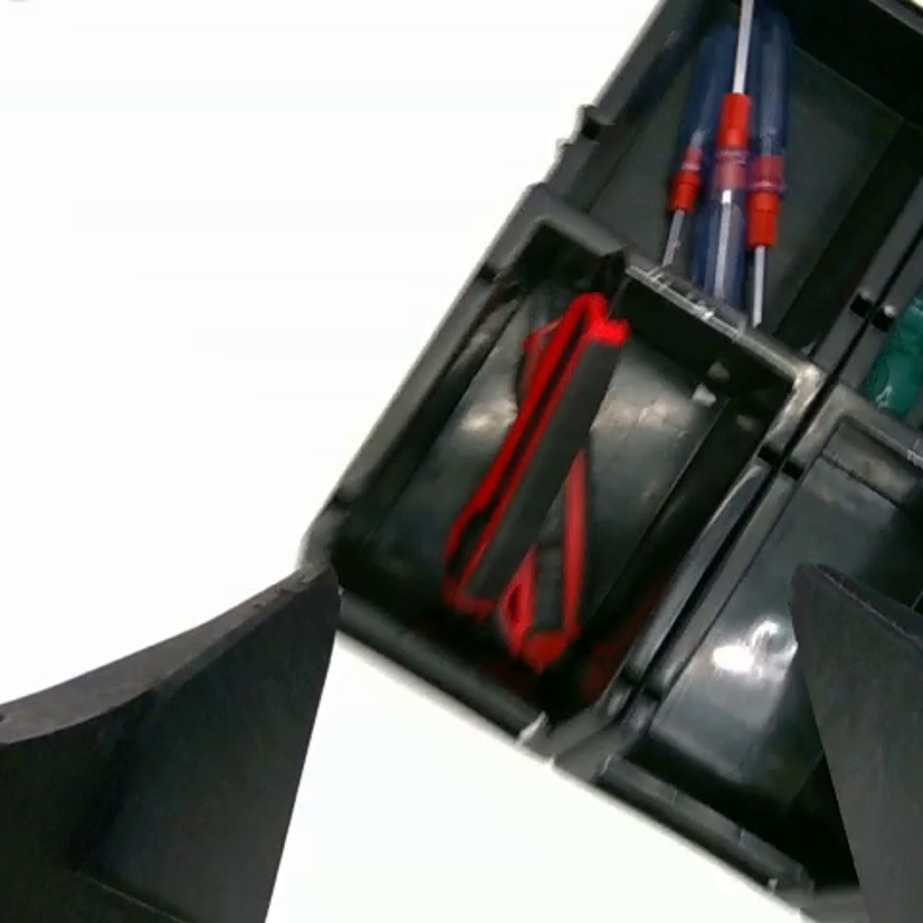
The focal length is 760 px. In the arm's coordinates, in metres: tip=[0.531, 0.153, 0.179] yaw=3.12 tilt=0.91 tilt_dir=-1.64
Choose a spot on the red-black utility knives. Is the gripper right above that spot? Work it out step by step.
Red-black utility knives: at (545, 481)
Spot straight below the gripper: (539, 550)
Offset right in the image ≈ 0.000 m
Offset up in the image ≈ 0.026 m
Image right, in the arm's axes = (cos(yaw), sin(yaw)) = (cos(3.12), sin(3.12)) = (-1.000, 0.022)
Image up, in the arm's axes = (-sin(yaw), cos(yaw)) = (-0.022, -1.000)
Move = offset right · image right + offset up · image up = 0.000 · (-1.000, 0.022) + 0.026 · (-0.022, -1.000) = (-0.001, -0.026) m
New position = tip + move = (0.531, 0.153) + (-0.001, -0.026) = (0.530, 0.127) m
Length of the move = √((-0.001)² + (-0.026)²) = 0.026 m
Lined up (within 0.02 m)? 0.026 ≥ 0.02, so no
